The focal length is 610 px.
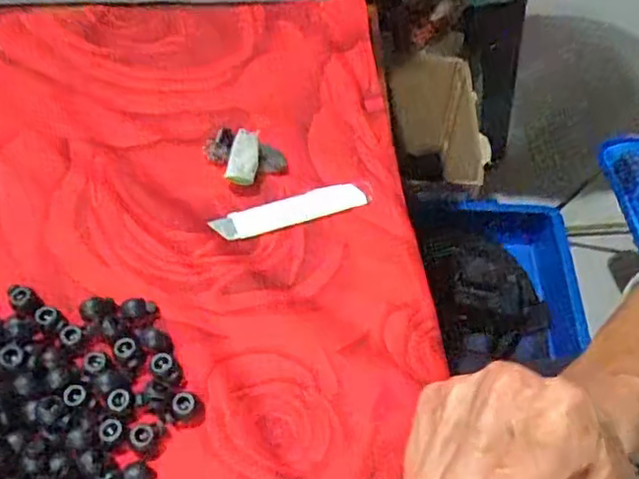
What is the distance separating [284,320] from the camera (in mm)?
355

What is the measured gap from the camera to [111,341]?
0.34 metres

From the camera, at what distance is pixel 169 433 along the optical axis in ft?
1.03

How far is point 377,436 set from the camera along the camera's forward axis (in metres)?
0.32

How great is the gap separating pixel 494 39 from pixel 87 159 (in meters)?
0.68

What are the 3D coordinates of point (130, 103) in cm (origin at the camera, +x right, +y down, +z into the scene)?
(-13.9, -9.9, 46.1)

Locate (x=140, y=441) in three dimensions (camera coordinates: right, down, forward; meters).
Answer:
(-0.091, 0.103, 0.306)

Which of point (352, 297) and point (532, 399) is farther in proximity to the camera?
point (352, 297)

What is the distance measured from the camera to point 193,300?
0.36 meters

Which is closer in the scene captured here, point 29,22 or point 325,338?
point 325,338

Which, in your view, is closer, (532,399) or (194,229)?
(532,399)

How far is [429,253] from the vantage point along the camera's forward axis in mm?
696

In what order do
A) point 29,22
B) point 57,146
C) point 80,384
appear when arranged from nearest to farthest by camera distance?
point 80,384 → point 57,146 → point 29,22

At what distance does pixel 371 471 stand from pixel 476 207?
1.555 ft

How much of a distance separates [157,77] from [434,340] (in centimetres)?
28.5

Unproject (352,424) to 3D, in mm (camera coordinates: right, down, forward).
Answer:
(18, 100, 325)

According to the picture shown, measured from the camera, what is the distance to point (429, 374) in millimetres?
352

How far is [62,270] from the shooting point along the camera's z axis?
375 mm

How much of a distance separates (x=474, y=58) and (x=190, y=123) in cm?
58.1

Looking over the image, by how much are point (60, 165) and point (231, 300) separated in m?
0.16

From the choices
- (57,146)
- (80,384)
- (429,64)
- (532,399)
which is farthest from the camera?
(429,64)

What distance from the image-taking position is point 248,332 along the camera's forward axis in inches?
13.76

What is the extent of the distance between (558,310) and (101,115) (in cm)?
53.5
